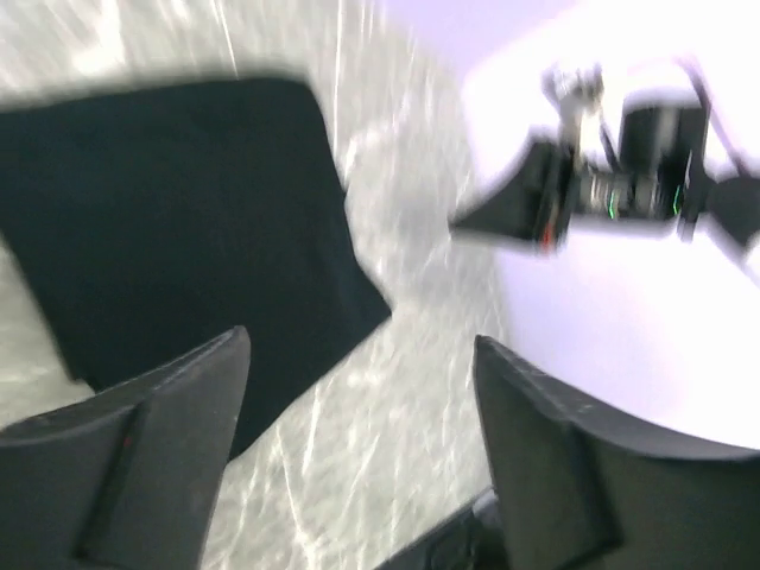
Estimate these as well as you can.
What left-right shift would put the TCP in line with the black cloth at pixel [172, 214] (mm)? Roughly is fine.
144 mm left
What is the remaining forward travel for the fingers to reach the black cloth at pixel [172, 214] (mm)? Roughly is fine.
168 mm
